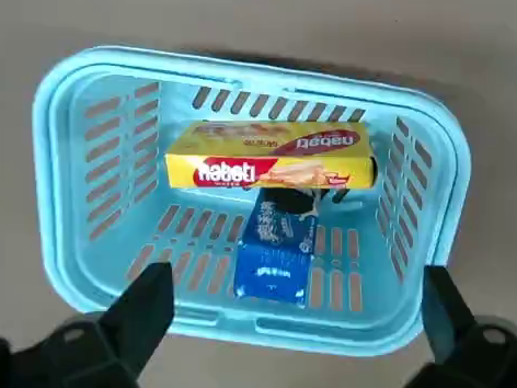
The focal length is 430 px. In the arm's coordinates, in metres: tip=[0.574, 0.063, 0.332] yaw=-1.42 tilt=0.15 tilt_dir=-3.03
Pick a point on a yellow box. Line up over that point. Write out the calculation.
Yellow box: at (322, 155)
Spot straight below the gripper: (322, 96)
Error right in the picture ≈ 0.002 m
Error up in the picture ≈ -0.041 m
Picture right, in the arm's axes = (cos(yaw), sin(yaw)) = (cos(-1.42), sin(-1.42)) = (0.150, -0.989)
Picture up, in the arm's axes = (-sin(yaw), cos(yaw)) = (0.989, 0.150)
Move = error right · picture right + error up · picture up = 0.002 · (0.150, -0.989) + (-0.041) · (0.989, 0.150) = (-0.040, -0.008) m
New position = tip + move = (0.574, 0.063) + (-0.040, -0.008) = (0.534, 0.055) m
Distance to move = √((-0.040)² + (-0.008)²) = 0.041 m
Lined up before moving (within 0.02 m)? 0.041 ≥ 0.02, so no
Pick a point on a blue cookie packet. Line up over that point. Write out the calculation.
Blue cookie packet: at (275, 244)
Spot straight below the gripper: (322, 96)
Error right in the picture ≈ -0.034 m
Error up in the picture ≈ -0.089 m
Picture right, in the arm's axes = (cos(yaw), sin(yaw)) = (cos(-1.42), sin(-1.42)) = (0.150, -0.989)
Picture up, in the arm's axes = (-sin(yaw), cos(yaw)) = (0.989, 0.150)
Move = error right · picture right + error up · picture up = -0.034 · (0.150, -0.989) + (-0.089) · (0.989, 0.150) = (-0.093, 0.020) m
New position = tip + move = (0.574, 0.063) + (-0.093, 0.020) = (0.481, 0.083) m
Distance to move = √((-0.093)² + 0.020²) = 0.095 m
Lined up before moving (within 0.02 m)? 0.095 ≥ 0.02, so no
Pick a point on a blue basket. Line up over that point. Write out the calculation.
Blue basket: at (113, 105)
Spot straight below the gripper: (322, 96)
Error right in the picture ≈ -0.183 m
Error up in the picture ≈ 0.013 m (measured parallel to the ground, though from here the point appears below the landing spot)
Picture right, in the arm's axes = (cos(yaw), sin(yaw)) = (cos(-1.42), sin(-1.42)) = (0.150, -0.989)
Picture up, in the arm's axes = (-sin(yaw), cos(yaw)) = (0.989, 0.150)
Move = error right · picture right + error up · picture up = -0.183 · (0.150, -0.989) + 0.013 · (0.989, 0.150) = (-0.015, 0.183) m
New position = tip + move = (0.574, 0.063) + (-0.015, 0.183) = (0.559, 0.246) m
Distance to move = √((-0.015)² + 0.183²) = 0.184 m
Lined up before moving (within 0.02 m)? 0.184 ≥ 0.02, so no
